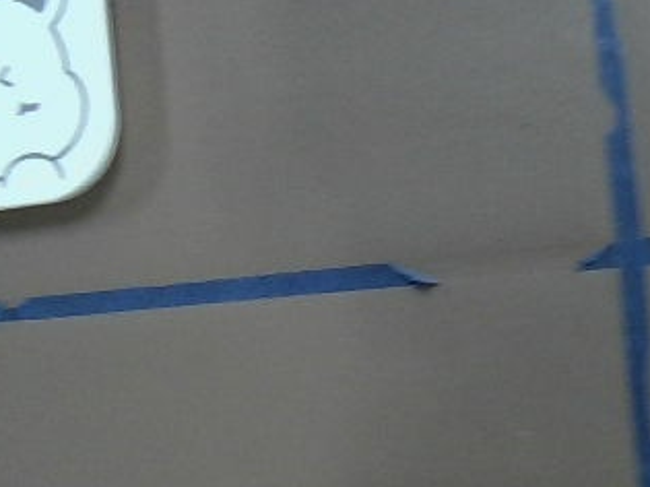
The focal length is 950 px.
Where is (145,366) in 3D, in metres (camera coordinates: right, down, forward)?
(-0.075, 0.052, 0.402)

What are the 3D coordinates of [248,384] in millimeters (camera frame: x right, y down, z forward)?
(-31, 58, 388)

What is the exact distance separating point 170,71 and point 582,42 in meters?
0.169

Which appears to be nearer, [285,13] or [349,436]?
[349,436]

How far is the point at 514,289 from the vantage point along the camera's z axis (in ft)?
1.178

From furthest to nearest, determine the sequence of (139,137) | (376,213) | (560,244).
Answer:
1. (139,137)
2. (376,213)
3. (560,244)

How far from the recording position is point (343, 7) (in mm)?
391

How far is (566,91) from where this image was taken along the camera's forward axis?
0.360 m

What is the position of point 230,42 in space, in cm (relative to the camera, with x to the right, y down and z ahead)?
(-3.9, -8.3, 40.5)

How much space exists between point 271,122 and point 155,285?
0.274ft

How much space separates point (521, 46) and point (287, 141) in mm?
99

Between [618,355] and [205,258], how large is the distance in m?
0.170

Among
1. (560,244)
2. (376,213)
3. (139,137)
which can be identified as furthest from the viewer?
(139,137)

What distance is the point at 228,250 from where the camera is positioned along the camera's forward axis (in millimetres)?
396

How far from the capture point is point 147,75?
1.360 feet

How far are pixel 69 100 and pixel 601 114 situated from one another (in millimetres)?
224

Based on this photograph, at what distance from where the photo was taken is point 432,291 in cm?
36.9

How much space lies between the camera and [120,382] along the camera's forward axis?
405 millimetres

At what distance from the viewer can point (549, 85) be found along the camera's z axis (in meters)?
0.362

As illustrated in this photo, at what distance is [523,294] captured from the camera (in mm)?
358

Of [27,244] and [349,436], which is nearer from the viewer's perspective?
[349,436]

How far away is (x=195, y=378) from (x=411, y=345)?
0.304 feet

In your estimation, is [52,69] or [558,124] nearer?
[558,124]
